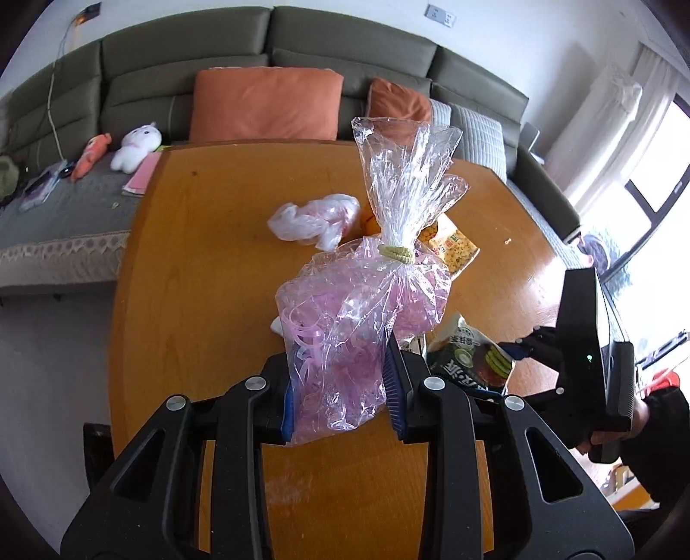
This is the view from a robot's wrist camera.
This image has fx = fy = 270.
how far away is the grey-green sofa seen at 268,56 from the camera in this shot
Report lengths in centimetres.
76.8 centimetres, roughly.
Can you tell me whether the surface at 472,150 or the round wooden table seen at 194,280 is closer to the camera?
I'd say the round wooden table seen at 194,280.
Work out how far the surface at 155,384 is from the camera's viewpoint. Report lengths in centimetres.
Close to 16.7 centimetres.
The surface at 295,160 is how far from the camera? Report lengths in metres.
0.384 metres or so.
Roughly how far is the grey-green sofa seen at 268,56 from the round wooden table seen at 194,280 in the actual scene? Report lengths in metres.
About 1.053 metres, straight-line.
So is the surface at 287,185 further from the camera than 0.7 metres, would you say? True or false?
False
